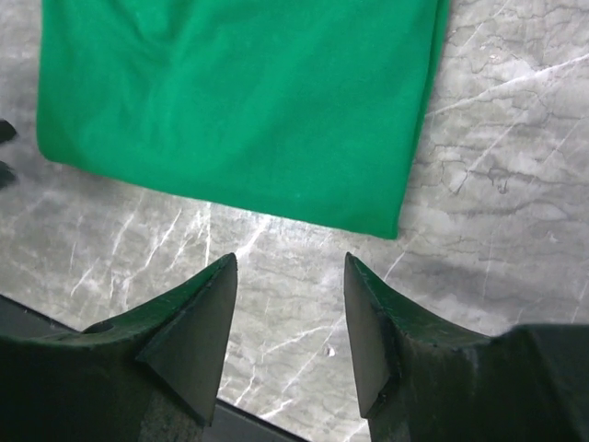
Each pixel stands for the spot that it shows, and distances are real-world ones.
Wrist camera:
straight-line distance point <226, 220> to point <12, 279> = 0.228m.
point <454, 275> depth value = 0.190m.
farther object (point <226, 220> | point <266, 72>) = Point <226, 220>.
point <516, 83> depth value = 0.163m.
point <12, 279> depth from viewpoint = 0.312m.
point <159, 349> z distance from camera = 0.072m.
